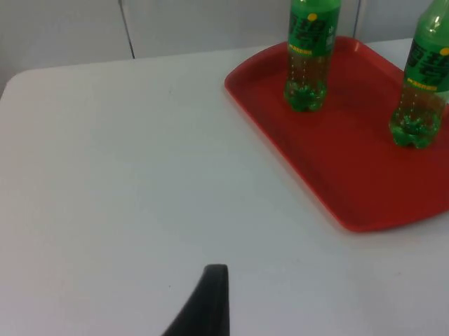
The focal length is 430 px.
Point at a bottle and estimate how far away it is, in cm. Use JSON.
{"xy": [313, 17], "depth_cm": 52.0}
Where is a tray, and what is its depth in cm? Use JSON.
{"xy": [376, 185], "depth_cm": 53.0}
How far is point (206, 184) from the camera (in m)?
0.55
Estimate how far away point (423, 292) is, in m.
0.43
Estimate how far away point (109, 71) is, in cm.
73.3
